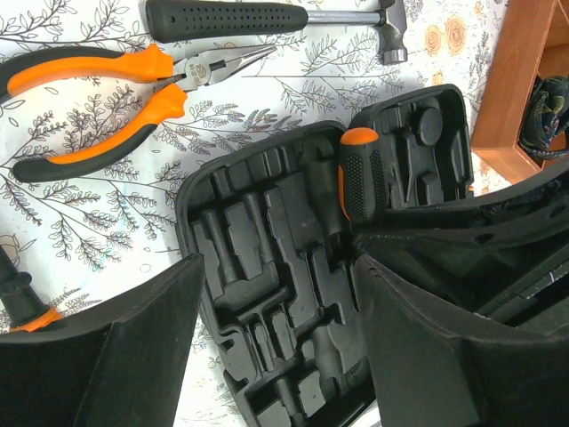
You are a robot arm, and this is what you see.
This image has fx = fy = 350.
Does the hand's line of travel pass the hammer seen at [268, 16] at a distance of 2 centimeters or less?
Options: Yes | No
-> No
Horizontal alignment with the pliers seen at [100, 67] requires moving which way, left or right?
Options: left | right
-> left
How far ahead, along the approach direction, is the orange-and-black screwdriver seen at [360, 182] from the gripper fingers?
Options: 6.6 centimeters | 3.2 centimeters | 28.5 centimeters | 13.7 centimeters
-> 6.6 centimeters
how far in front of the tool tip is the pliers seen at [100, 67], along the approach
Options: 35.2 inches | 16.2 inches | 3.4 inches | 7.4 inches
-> 3.4 inches
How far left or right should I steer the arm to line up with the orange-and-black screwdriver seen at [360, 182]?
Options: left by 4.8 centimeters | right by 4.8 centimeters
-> right by 4.8 centimeters
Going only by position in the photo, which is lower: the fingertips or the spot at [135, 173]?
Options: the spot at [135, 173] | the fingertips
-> the fingertips
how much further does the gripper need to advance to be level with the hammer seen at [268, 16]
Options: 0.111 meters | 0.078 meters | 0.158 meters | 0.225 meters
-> 0.158 meters
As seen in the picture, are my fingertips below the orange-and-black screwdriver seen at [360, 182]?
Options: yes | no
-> yes
